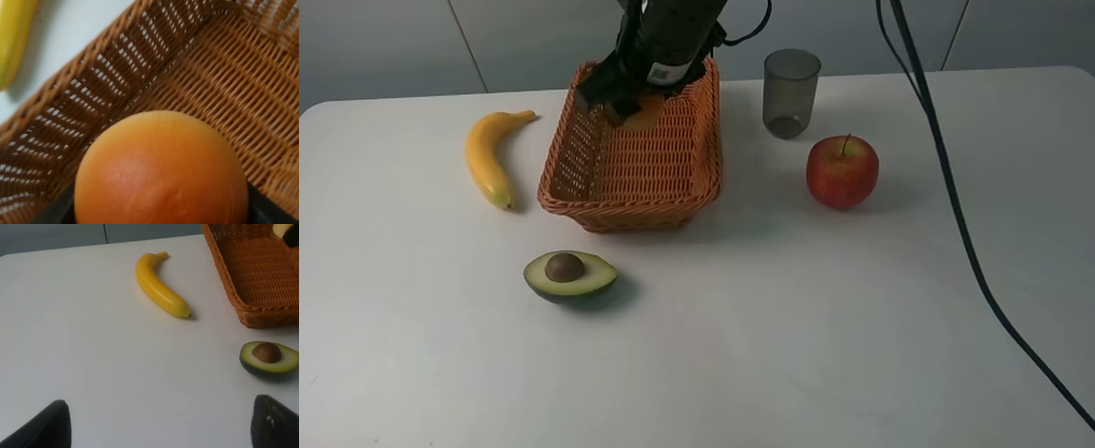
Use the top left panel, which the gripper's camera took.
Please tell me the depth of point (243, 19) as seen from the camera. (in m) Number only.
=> 0.247
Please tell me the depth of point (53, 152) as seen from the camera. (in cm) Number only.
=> 22.1
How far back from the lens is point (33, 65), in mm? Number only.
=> 280
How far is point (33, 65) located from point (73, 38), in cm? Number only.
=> 4.8
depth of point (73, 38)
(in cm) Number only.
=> 28.0
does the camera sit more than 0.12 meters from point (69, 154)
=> yes
